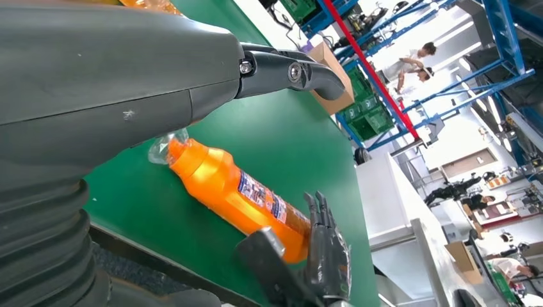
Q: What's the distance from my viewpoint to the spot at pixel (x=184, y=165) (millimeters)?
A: 346 mm
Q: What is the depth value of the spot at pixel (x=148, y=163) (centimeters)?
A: 35.3 cm
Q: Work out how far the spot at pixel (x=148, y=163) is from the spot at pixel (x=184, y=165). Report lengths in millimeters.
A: 49 mm
